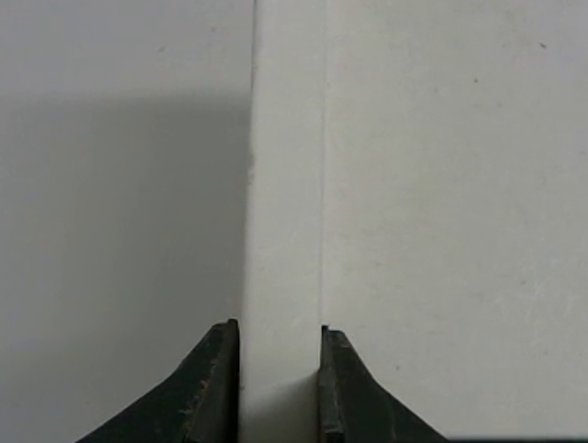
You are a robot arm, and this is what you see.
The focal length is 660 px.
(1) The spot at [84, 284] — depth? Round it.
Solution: It's roughly 39cm from the lens.
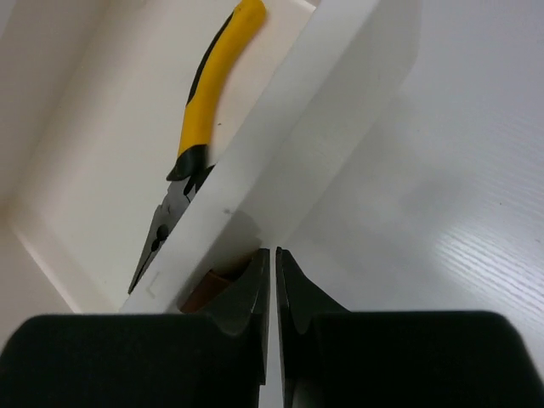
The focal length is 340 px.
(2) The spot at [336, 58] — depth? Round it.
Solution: It's roughly 9cm from the lens.
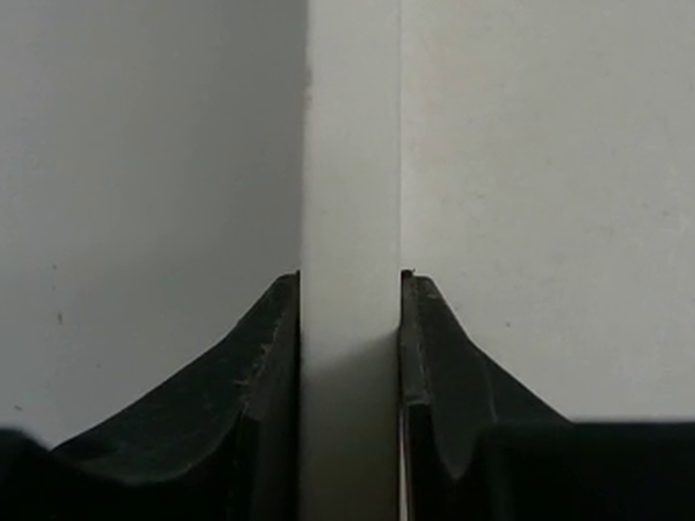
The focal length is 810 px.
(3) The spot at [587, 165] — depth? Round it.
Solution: It's roughly 15cm from the lens.
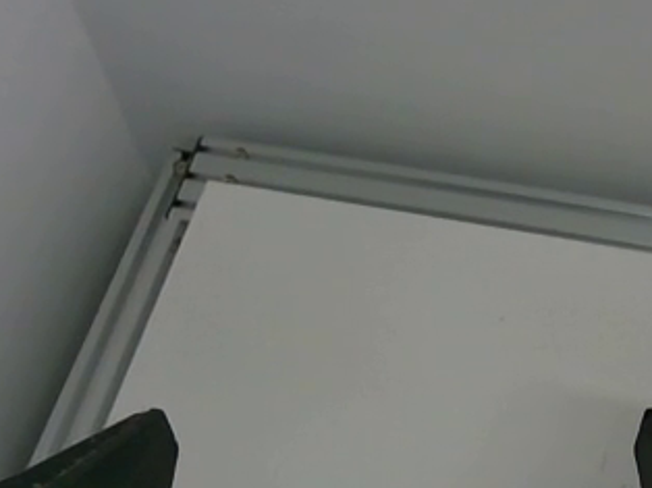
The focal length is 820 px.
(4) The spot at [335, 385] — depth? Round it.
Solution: It's roughly 57cm from the lens.
